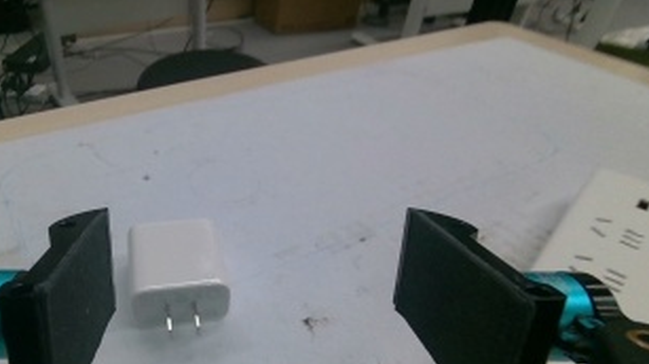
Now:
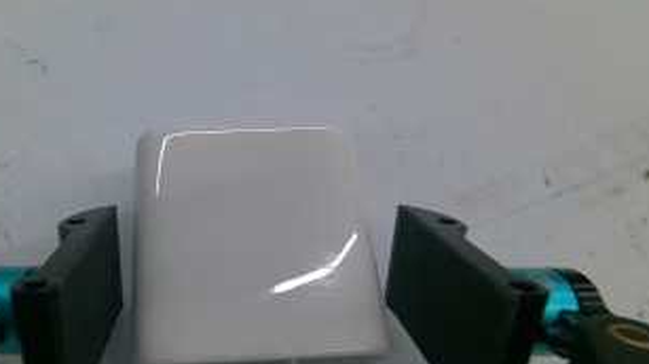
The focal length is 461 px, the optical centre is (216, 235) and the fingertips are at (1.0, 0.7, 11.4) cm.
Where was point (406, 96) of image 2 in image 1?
[251, 218]
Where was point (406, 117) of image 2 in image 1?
[251, 226]
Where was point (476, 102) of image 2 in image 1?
[283, 218]
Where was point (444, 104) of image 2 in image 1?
[269, 220]
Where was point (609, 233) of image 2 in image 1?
[344, 262]
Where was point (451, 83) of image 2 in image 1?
[272, 212]
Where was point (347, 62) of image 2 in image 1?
[224, 207]
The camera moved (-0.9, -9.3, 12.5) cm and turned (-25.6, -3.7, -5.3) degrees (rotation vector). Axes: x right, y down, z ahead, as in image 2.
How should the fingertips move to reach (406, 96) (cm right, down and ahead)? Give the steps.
Match in image 1: (251, 218)
Lens distortion: small
With the camera's turn undone = (251, 218) rotated by (25.6, 3.7, 5.3) degrees = (300, -2)
Shift in x = 300 - 406 = -106 px
Pixels from centre = 300 - 216 = 84 px
Depth = (focal length · move right - pixels from centre · move ahead) / shift = (461 · (-0.9) - 84 · 12.5) / (-106) = (-414.9 - 1050) / (-106) = -1464.9 / (-106) = 13.8 cm
Right of the camera = (x - centre x) · depth / focal length = (406 - 216) · 13.8 / 461 = 5.7 cm
Down from the camera = (y - centre y) · depth / focal length = (96 - 235) · 13.8 / 461 = -4.2 cm
From the fingertips = (right, down, depth) - fingertips = (5.7, -4.2, 13.8) - (1.0, 0.7, 11.4) = (4.7, -4.9, 2.4) cm
Would closing now pinch that exact spot? no
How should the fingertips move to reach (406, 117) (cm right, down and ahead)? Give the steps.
Match in image 1: (251, 226)
Lens distortion: small
With the camera's turn undone = (251, 226) rotated by (25.6, 3.7, 5.3) degrees = (299, 8)
Shift in y = 8 - 117 = -109 px
Pixels from centre = 8 - 235 = -227 px
Depth = (focal length · move down - pixels from centre · move ahead) / shift = (461 · (-9.3) - (-227) · 12.5) / (-109) = (-4287.3 - (-2837.5)) / (-109) = -1449.8 / (-109) = 13.3 cm
Right of the camera = (x - centre x) · depth / focal length = (406 - 216) · 13.3 / 461 = 5.5 cm
Down from the camera = (y - centre y) · depth / focal length = (117 - 235) · 13.3 / 461 = -3.4 cm
From the fingertips = (right, down, depth) - fingertips = (5.5, -3.4, 13.3) - (1.0, 0.7, 11.4) = (4.5, -4.1, 1.9) cm
Would closing now pinch that exact spot? no
